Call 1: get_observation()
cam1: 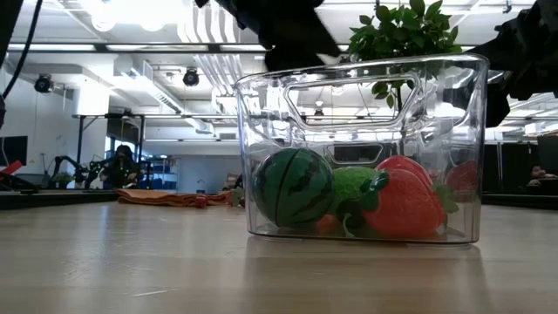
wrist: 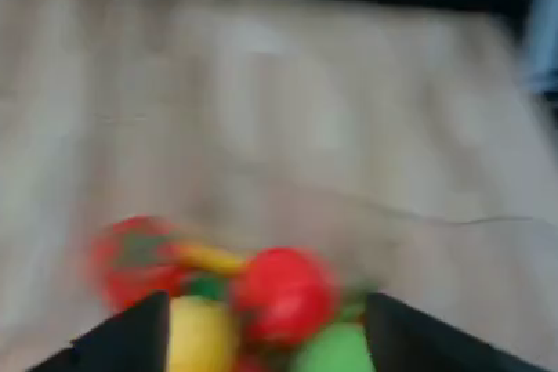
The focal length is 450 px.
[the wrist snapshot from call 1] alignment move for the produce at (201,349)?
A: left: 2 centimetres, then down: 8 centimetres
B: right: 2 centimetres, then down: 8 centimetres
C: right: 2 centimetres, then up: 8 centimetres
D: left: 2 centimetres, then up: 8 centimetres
A
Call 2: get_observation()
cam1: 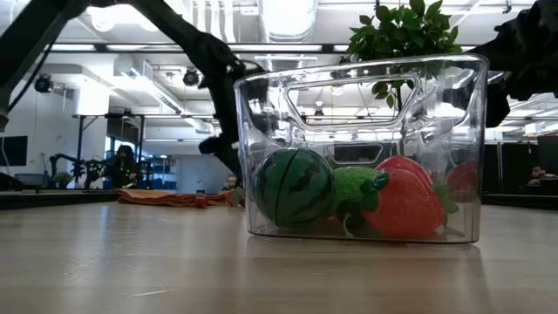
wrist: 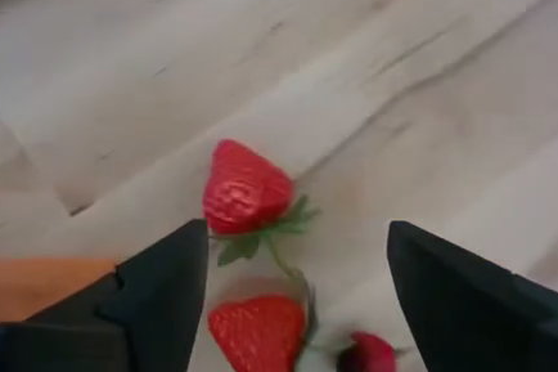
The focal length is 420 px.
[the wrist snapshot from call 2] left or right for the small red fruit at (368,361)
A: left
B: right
B
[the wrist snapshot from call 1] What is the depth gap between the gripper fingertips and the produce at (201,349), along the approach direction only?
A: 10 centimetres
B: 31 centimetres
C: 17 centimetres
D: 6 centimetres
A
